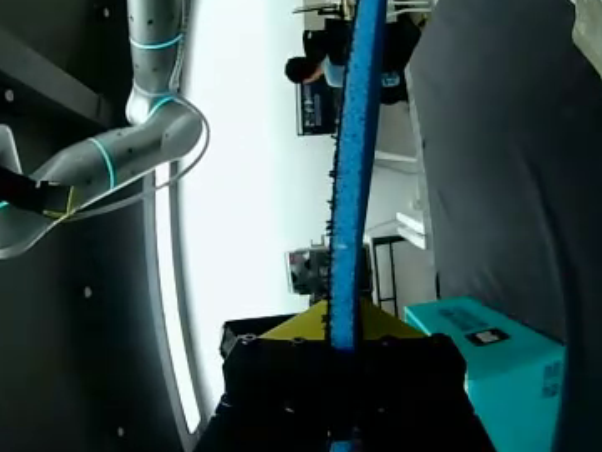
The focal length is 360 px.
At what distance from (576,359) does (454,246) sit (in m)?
0.458

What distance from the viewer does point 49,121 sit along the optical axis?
2361 millimetres

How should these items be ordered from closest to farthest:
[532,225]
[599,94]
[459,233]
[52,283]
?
[599,94] < [532,225] < [459,233] < [52,283]

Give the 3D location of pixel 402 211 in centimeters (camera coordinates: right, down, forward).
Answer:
(88.8, -11.5, 302.9)

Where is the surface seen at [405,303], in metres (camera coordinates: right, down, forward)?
(0.960, 0.756, 3.185)

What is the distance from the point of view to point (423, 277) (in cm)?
317.5

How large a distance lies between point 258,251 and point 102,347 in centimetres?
187.9

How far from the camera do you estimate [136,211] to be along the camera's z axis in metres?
2.992

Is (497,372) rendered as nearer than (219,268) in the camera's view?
Yes

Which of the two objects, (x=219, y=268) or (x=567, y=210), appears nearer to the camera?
(x=567, y=210)

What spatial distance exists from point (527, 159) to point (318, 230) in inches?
111.21

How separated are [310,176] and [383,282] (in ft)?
3.909

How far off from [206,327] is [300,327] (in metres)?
3.529

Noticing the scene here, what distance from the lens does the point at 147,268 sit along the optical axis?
2.971 m

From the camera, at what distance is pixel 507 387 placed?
0.337 meters

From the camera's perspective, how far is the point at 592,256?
28.5cm

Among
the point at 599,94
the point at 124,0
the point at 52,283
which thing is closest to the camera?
the point at 599,94

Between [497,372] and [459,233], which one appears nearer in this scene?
[497,372]

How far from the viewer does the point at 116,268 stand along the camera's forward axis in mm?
3022

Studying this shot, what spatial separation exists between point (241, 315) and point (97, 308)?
1.433m

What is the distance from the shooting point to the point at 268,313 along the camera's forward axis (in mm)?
3290

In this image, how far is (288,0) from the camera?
3.183 m

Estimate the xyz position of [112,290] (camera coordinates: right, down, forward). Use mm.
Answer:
(-1810, 676, 3030)
